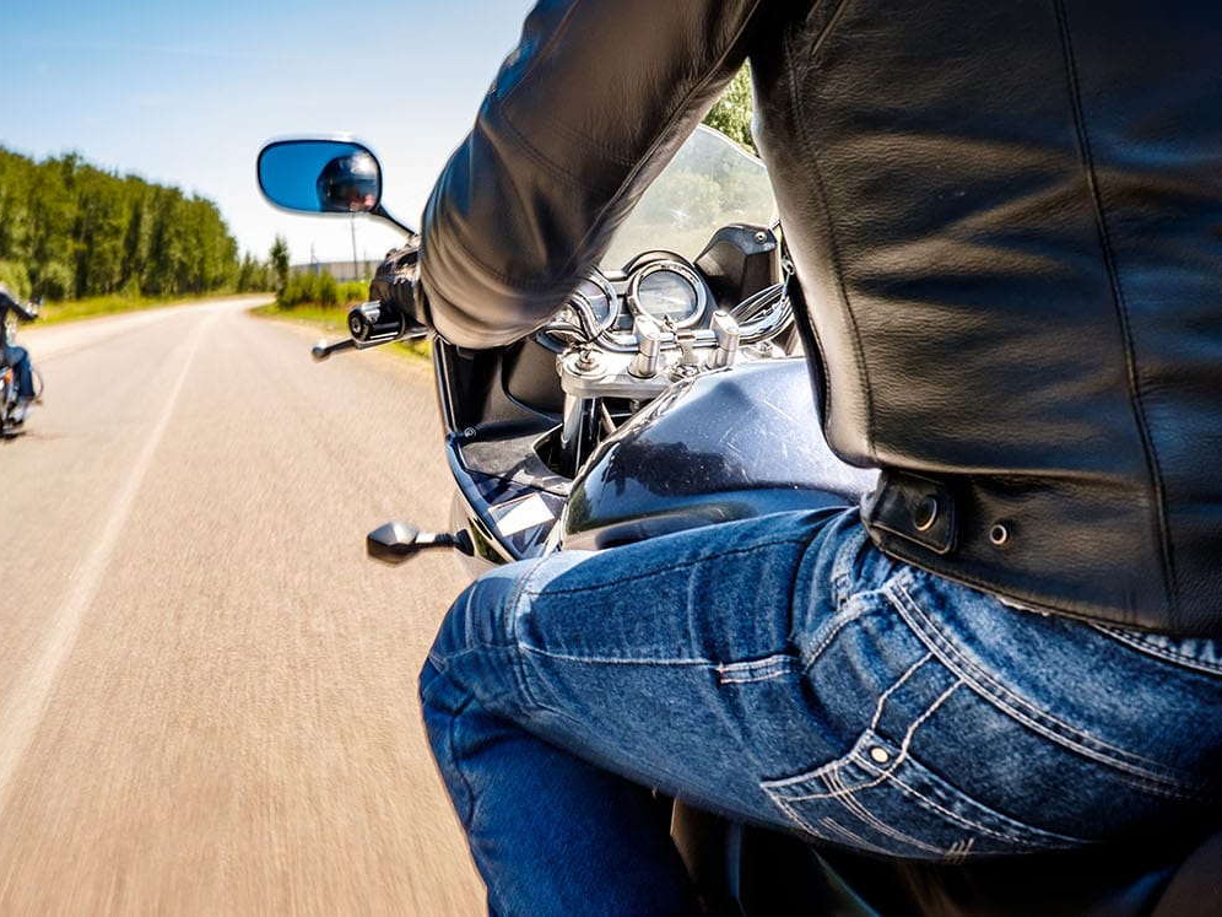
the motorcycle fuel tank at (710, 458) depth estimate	1.242 m.
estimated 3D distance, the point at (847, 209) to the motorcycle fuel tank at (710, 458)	0.482 m.
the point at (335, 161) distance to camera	1.759 m.
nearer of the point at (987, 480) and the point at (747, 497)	The point at (987, 480).
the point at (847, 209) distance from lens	0.792 m.
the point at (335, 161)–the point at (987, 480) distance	1.235 m.
